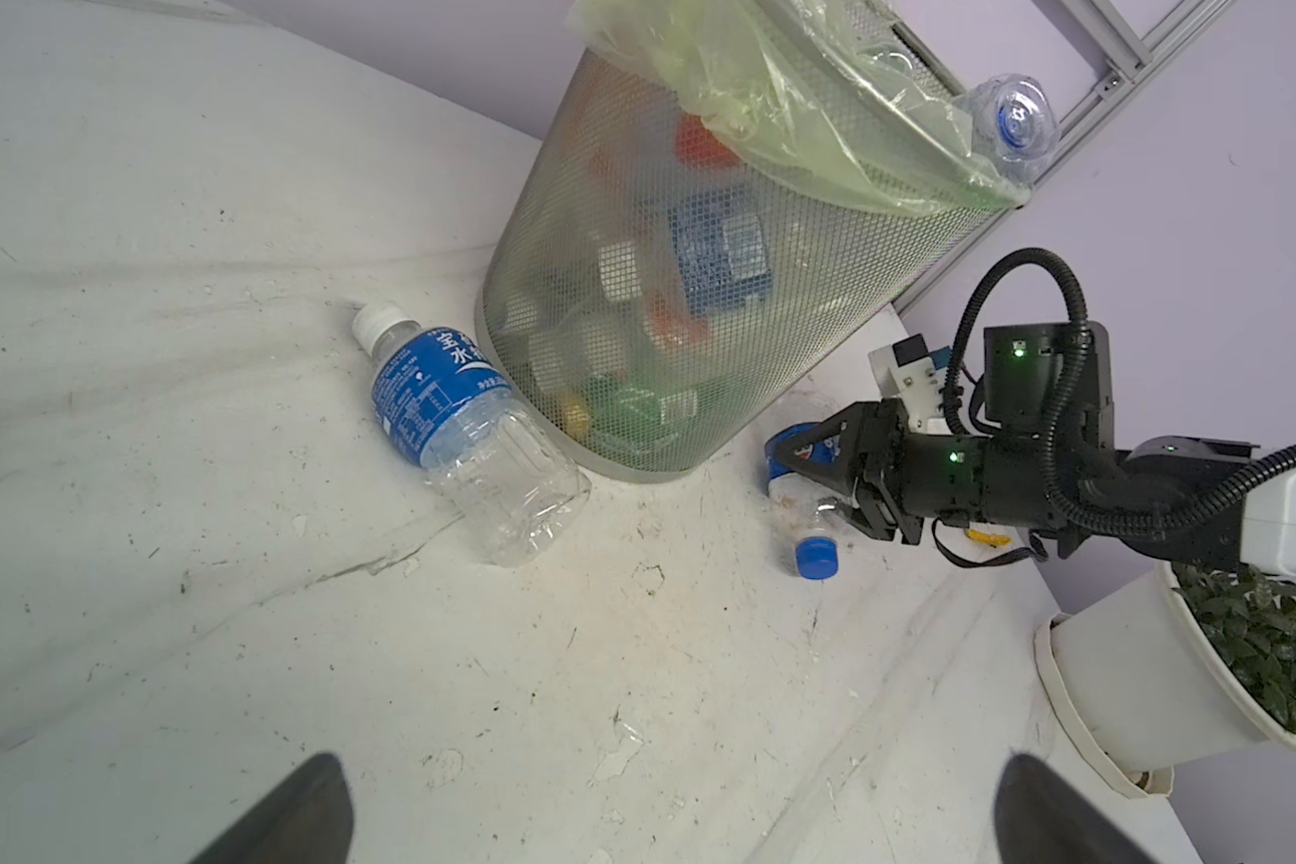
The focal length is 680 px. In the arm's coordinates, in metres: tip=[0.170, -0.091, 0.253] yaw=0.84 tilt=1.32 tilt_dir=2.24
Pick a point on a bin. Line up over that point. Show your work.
Bin: pixel (674, 287)
Spot straight below the gripper: below the image
Error right in the image ≈ 0.059 m
Error up in the image ≈ 0.272 m
Image right, in the arm's axes = (cos(yaw), sin(yaw)) = (cos(0.84), sin(0.84)) = (0.667, 0.745)
Image up, in the arm's axes = (-sin(yaw), cos(yaw)) = (-0.745, 0.667)
Move = error right · image right + error up · image up = 0.059 · (0.667, 0.745) + 0.272 · (-0.745, 0.667) = (-0.163, 0.225) m
Goal = tip + move = (0.170, -0.091) + (-0.163, 0.225) = (0.007, 0.134) m
Length of the move = √((-0.163)² + 0.225²) = 0.278 m
Lined up to begin with (within 0.02 m)? 0.278 ≥ 0.02, so no
